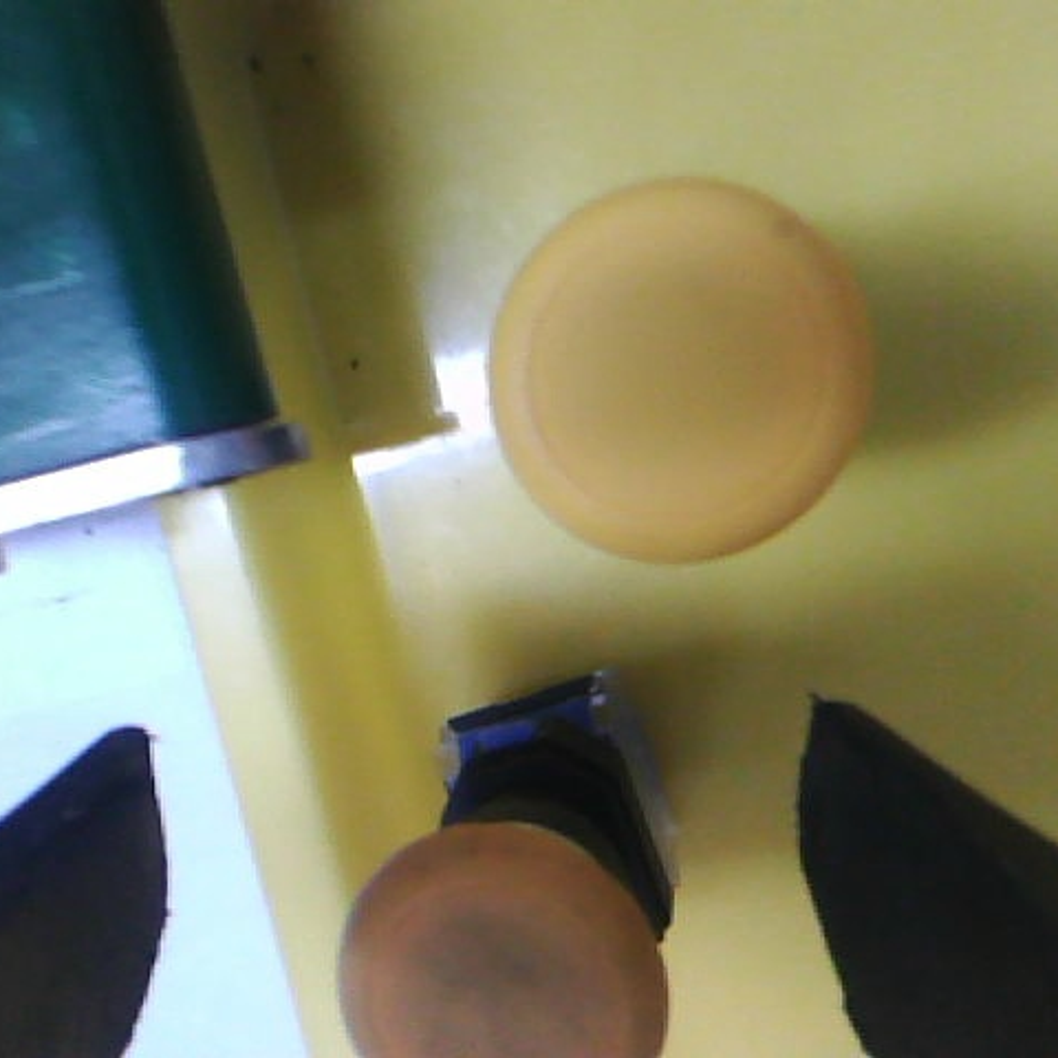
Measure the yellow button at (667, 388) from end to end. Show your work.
Physical size ≈ 3.9 cm
Edges: (574, 529), (786, 210)
Apparent size = √((786 − 574)² + (529 − 210)²) = 383 px
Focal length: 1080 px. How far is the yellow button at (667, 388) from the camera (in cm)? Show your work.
Depth = focal length × physical size / apparent size = 1080 × 3.9 / 383 = 11.0 cm
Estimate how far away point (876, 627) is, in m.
0.186
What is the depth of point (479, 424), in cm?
19.2
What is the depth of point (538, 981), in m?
0.118
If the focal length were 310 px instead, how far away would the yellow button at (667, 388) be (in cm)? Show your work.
Depth = focal length × physical size / apparent size = 310 × 3.9 / 383 = 3.2 cm
